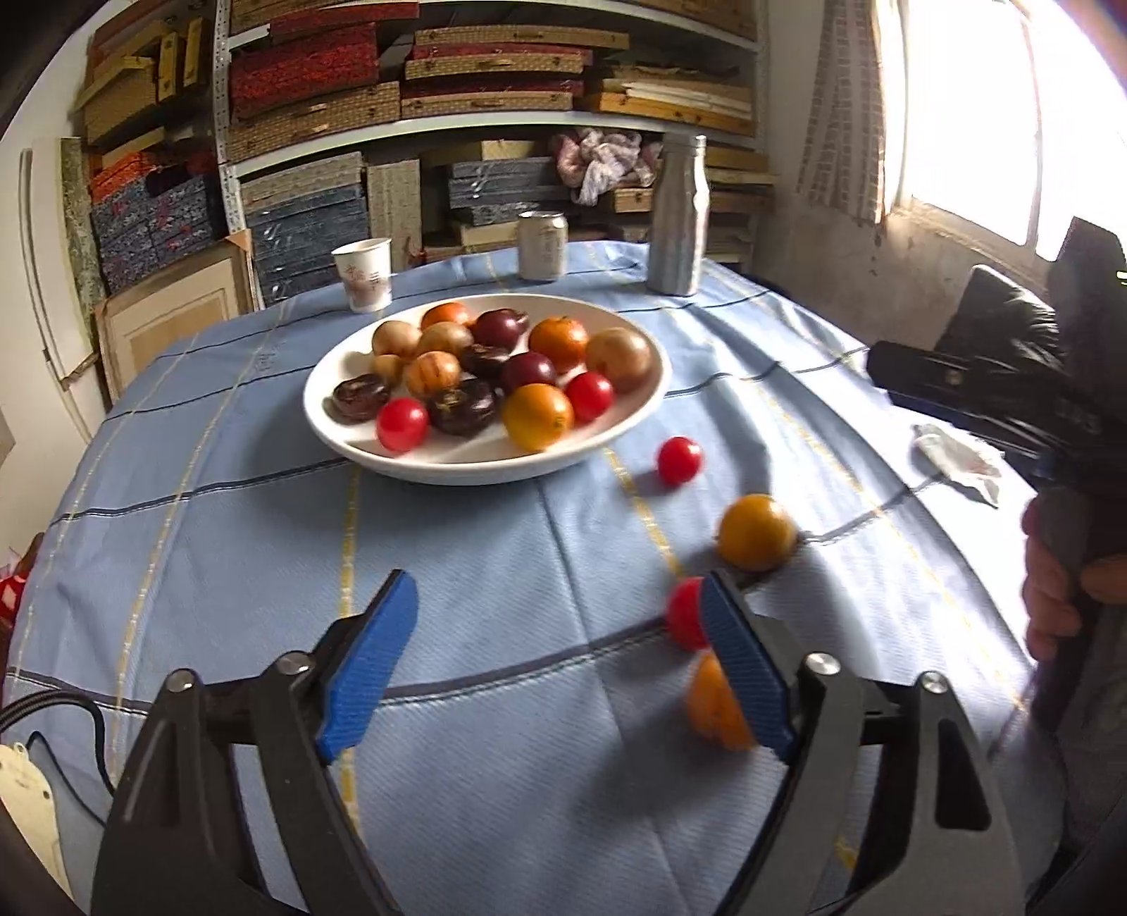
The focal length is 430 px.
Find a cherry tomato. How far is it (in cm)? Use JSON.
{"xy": [589, 392], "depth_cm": 26.2}
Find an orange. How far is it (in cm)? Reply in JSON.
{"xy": [757, 535], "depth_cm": 18.2}
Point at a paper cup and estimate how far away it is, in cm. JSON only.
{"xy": [361, 262], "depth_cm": 42.9}
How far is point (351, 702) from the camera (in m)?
0.070
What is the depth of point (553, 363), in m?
0.310
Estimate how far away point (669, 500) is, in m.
0.237
